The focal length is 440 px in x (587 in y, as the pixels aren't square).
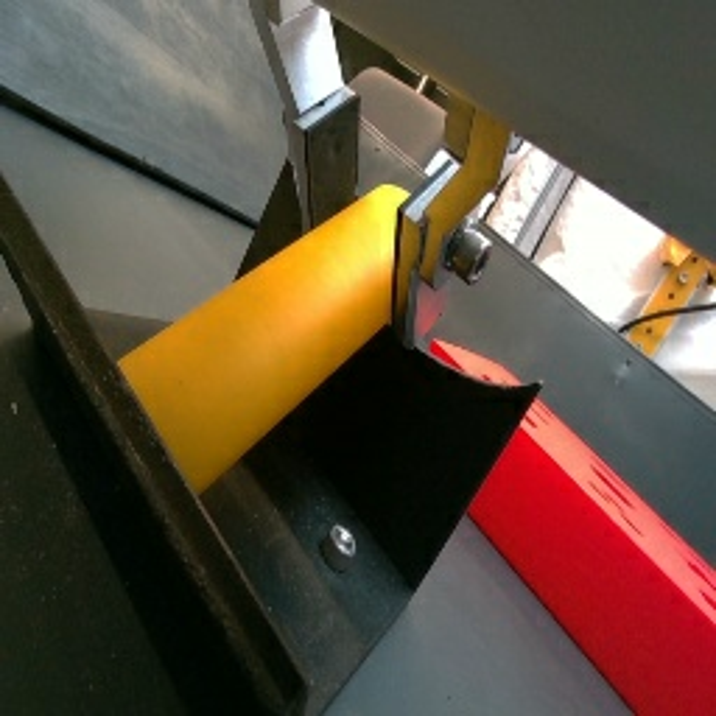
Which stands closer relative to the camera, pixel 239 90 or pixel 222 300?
pixel 222 300

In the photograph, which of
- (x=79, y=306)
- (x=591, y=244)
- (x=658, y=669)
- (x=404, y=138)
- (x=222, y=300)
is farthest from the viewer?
(x=404, y=138)

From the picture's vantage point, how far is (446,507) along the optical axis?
0.478 feet

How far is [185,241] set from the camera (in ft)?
0.905

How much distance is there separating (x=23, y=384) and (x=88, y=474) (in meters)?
0.028

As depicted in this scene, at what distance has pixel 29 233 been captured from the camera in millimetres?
92

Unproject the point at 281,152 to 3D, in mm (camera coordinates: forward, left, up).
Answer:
(473, 75, 168)

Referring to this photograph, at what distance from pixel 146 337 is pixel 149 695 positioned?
97 mm

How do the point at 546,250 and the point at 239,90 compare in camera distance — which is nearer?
the point at 239,90

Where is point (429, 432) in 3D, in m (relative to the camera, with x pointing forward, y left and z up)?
(0.149, -0.027, -0.019)

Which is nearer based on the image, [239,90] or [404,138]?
[239,90]

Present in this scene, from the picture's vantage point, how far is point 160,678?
84 millimetres

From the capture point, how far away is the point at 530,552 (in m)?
0.236

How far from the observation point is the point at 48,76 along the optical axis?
0.260 m

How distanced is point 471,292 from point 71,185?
467mm

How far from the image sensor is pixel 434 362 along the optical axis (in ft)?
0.488

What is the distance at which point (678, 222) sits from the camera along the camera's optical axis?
0.058 meters

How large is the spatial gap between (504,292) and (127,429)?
0.548m

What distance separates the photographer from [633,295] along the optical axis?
0.571m

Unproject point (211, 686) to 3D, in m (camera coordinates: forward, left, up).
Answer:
(0.088, 0.028, -0.050)

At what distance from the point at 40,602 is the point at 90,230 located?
16.0 centimetres

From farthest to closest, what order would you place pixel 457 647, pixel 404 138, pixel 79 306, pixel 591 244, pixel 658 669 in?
pixel 404 138 → pixel 591 244 → pixel 658 669 → pixel 457 647 → pixel 79 306

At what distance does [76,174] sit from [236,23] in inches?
10.28
